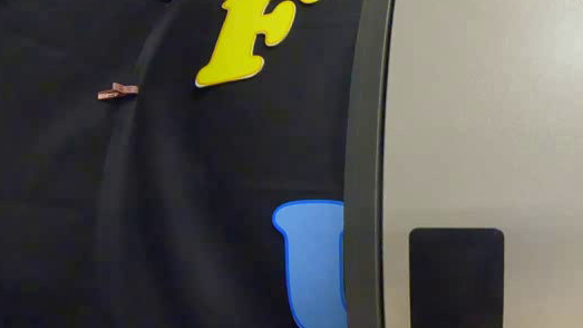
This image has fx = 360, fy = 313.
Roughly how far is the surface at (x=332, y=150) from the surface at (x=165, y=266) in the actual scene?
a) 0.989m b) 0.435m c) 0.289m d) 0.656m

b

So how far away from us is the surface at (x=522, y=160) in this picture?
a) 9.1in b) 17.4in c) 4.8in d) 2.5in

c

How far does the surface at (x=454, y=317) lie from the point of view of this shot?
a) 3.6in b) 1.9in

a

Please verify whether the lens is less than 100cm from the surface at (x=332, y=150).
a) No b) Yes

b

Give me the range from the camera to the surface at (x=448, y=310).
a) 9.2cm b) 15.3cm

a

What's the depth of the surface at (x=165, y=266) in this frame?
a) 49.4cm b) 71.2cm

b

